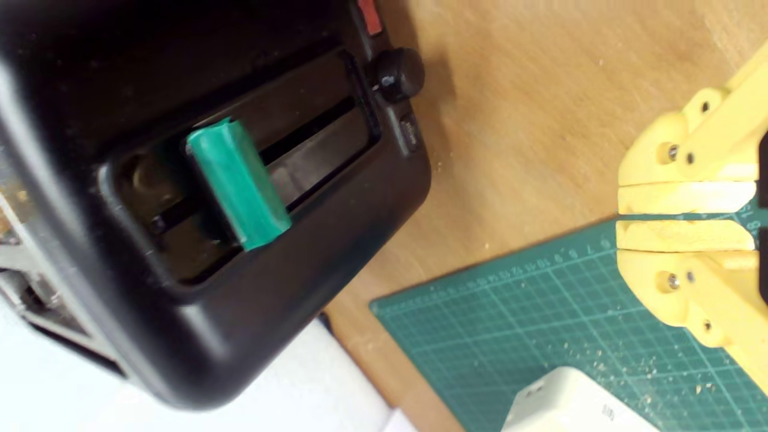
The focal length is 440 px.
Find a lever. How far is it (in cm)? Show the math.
Location: (402, 74)
Edge pixels: (375, 75), (424, 75)
Apparent size = 424 - 375 = 49 px
Physical size ≈ 3.5 cm
Depth = focal length · physical size / apparent size = 440 · 3.5 / 49 = 31.4 cm
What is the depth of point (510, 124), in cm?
35.0
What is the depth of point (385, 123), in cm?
32.1
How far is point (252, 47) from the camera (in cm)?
23.6
